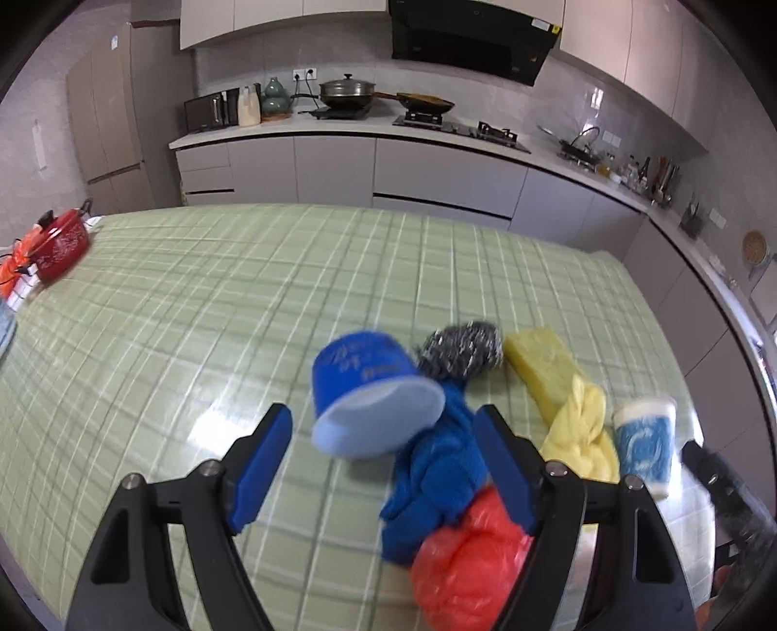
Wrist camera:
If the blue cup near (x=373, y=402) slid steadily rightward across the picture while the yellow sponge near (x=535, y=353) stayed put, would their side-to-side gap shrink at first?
yes

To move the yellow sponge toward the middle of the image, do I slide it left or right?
left

